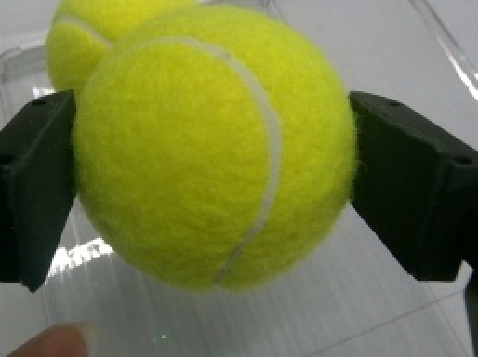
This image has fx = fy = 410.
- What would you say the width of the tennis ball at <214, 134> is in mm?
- Approximately 68 millimeters
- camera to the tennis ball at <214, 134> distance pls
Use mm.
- Approximately 80 millimeters
